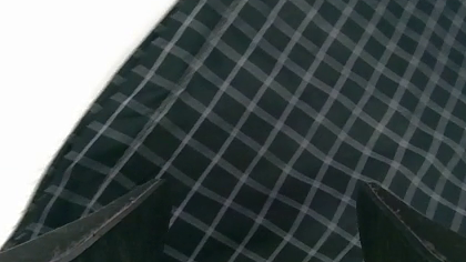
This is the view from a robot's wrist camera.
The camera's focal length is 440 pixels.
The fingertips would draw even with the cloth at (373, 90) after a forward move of 4 inches.
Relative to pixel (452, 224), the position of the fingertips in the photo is higher.
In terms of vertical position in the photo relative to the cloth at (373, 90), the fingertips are further down.
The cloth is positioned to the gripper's right.
